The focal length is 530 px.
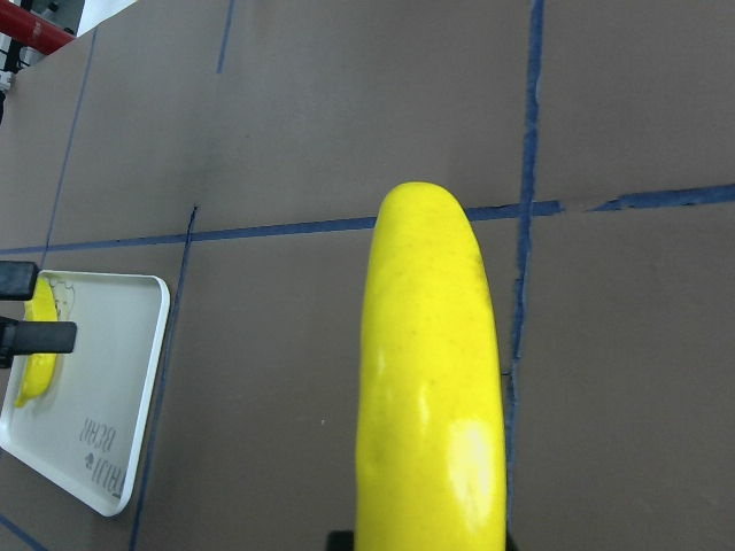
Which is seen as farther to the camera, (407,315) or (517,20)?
(517,20)

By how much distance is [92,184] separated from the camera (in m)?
0.81

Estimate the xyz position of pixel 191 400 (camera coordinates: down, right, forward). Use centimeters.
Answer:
(13.1, -18.4, 55.0)

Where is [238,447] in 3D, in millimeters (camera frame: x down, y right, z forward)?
(161, -121, 492)

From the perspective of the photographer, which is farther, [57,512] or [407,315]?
[57,512]

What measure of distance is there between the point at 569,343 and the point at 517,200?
4.15 inches

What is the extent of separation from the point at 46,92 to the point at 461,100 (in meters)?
0.95

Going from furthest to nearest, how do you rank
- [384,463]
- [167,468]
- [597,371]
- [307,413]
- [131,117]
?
[131,117], [167,468], [307,413], [597,371], [384,463]

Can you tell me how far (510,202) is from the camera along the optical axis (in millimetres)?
374

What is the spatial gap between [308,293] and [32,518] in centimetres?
54.7

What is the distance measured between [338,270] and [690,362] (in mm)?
271

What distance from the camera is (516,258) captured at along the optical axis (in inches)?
14.30

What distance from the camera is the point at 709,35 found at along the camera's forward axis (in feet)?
1.04

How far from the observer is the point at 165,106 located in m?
0.71

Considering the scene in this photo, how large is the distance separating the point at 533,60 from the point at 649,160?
0.12 metres

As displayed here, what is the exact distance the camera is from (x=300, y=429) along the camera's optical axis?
45.1 cm

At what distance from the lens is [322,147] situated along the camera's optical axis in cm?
50.6

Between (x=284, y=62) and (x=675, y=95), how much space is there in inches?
15.45

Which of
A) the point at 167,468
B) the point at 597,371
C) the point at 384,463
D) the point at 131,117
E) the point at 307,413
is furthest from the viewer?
the point at 131,117

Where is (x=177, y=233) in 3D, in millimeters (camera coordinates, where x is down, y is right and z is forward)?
(-48, -228, 632)

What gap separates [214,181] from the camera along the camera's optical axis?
1.990 feet

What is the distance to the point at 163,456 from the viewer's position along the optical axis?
21.97 inches

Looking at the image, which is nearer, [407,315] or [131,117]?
[407,315]
